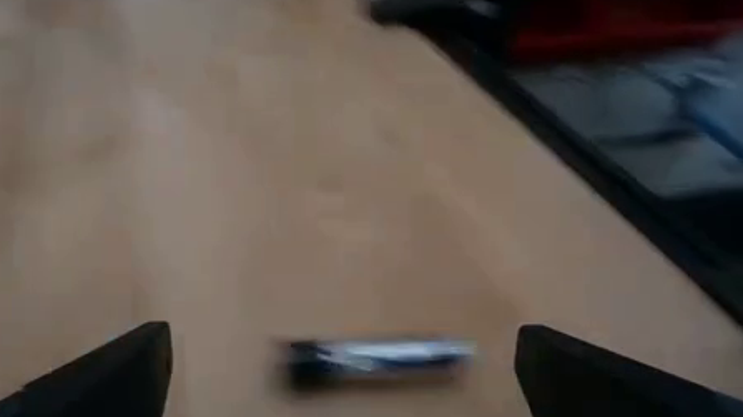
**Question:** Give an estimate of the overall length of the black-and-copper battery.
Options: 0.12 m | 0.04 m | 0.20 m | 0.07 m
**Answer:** 0.04 m

